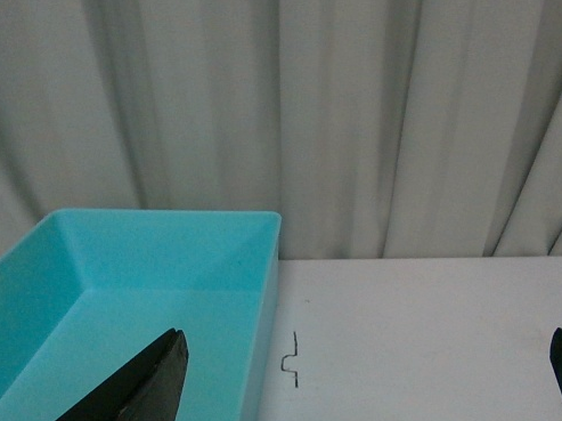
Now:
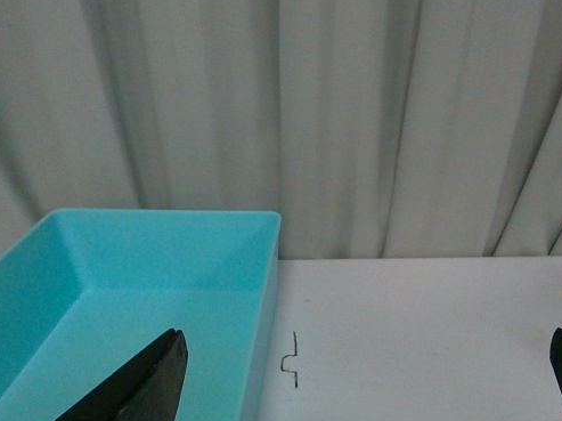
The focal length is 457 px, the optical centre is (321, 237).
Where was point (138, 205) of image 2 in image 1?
[139, 206]
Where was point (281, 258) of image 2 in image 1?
[281, 258]
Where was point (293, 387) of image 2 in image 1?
[293, 387]
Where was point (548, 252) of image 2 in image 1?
[548, 252]
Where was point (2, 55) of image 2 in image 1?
[3, 56]
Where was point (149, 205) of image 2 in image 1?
[150, 206]
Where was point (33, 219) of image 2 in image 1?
[34, 220]
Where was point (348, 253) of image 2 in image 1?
[348, 254]
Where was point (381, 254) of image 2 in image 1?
[381, 255]
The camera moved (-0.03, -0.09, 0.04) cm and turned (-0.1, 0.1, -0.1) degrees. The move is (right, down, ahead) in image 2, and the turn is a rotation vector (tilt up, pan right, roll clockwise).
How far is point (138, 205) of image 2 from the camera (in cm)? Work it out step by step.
Same point in image 1: (139, 206)
Lens distortion: small
With the camera's turn undone = (139, 206) rotated by (0.1, -0.1, 0.1) degrees = (138, 205)
Shift in x = 138 - 138 = 0 px, too small to triangulate
Estimated depth ≈ 51.6 cm
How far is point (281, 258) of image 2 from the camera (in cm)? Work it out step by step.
Same point in image 1: (281, 258)
Lens distortion: small
With the camera's turn undone = (281, 258) rotated by (0.1, -0.1, 0.1) degrees = (280, 257)
Shift in x = 280 - 281 = -1 px, too small to triangulate
Estimated depth ≈ 57.5 cm
